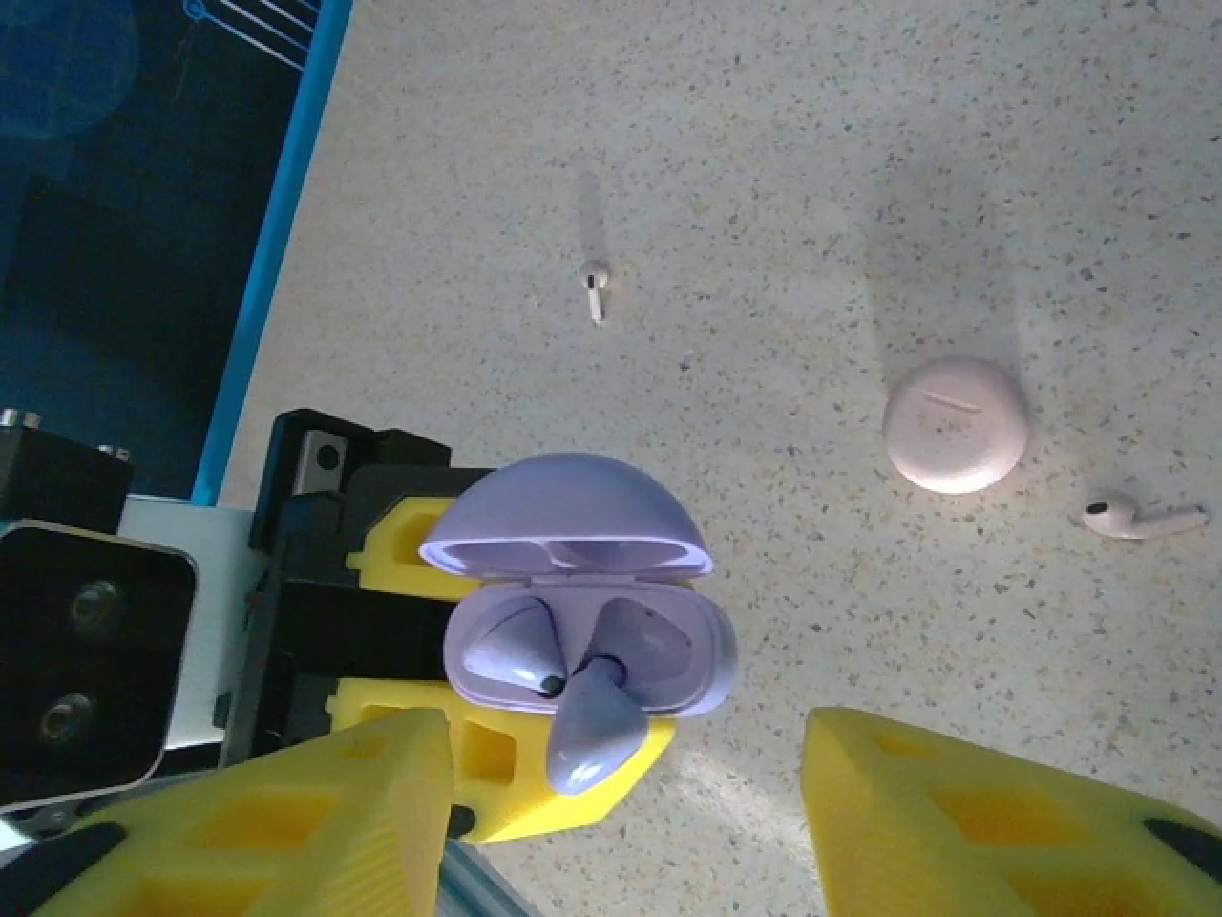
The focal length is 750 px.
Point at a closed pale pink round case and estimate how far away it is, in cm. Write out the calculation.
Position in the image: (955, 425)
Edges: (955, 356), (955, 493)
Apparent span = 493 - 356 = 137 px
Actual span ≈ 4.9 cm
Depth = focal length * actual span / apparent span = 750 * 4.9 / 137 = 26.8 cm
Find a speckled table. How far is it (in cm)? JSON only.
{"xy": [802, 170], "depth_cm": 33.6}
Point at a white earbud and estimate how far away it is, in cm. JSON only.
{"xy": [1138, 526], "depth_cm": 23.4}
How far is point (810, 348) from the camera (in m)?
0.322
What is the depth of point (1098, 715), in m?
0.238
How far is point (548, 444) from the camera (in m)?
0.413
